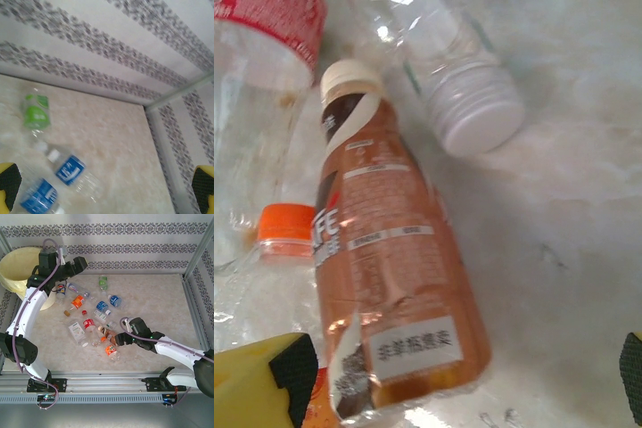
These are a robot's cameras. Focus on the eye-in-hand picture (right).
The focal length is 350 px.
[request] Along the line the hand is pointing, how far ahead of the fingertips does the red-label bottle at [262, 27] lie?
[A] 61.6 centimetres
[B] 35.9 centimetres
[C] 20.9 centimetres
[D] 12.2 centimetres
[reply] D
[request] If I want the fingers aimed exactly at the brown bottle at [391, 285], how do I shift them without going forward?
[A] 2.5 centimetres left, then 0.3 centimetres up
[B] 2.5 centimetres right, then 0.3 centimetres up
[reply] A
[request] Am I, at my fingertips, closer than 20 centimetres to the orange-capped bottle at [280, 232]?
[A] Yes
[B] No
[reply] A
